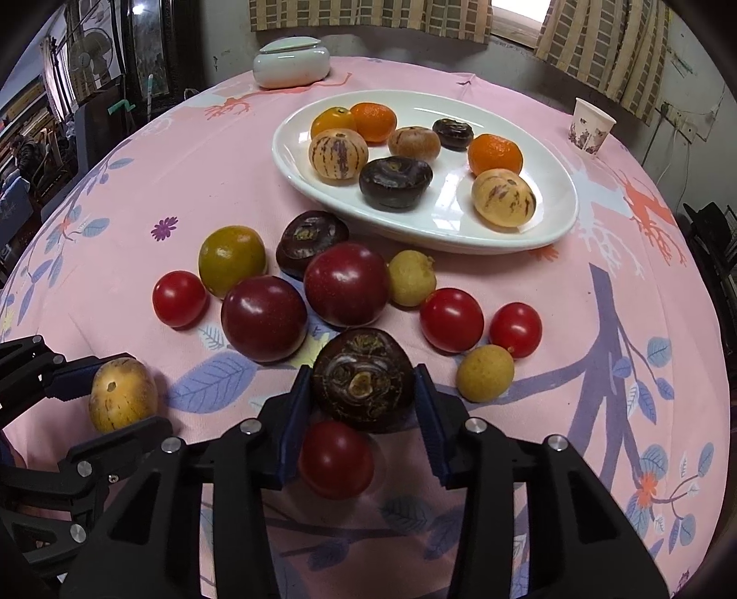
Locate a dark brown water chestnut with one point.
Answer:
(364, 380)

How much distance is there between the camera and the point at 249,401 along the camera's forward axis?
120mm

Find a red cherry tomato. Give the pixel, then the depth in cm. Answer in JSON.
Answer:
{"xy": [336, 459], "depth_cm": 8.8}

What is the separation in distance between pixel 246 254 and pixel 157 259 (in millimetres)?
97

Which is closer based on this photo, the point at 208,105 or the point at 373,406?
the point at 373,406

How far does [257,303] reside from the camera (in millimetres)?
112

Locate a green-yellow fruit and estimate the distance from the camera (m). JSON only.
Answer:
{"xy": [233, 261], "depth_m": 0.127}

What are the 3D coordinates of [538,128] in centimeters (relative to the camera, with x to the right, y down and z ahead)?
(26.7, -26.6, 31.4)

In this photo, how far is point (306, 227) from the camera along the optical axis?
0.154m

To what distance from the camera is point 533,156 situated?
22.0cm

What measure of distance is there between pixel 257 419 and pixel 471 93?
0.517m

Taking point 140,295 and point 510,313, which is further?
point 140,295

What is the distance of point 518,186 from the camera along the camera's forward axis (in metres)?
0.152

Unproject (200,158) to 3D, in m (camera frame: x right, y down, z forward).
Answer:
(-0.172, -0.149, 0.232)

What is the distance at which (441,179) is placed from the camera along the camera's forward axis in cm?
20.5

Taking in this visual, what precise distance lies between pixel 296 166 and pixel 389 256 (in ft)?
0.316

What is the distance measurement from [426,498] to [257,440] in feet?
0.254

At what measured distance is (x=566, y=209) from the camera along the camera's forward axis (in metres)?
0.165

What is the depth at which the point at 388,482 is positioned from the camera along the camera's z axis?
103 mm

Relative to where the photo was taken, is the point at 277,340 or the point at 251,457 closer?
the point at 251,457

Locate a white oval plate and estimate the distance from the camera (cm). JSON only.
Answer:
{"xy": [548, 194], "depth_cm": 19.3}
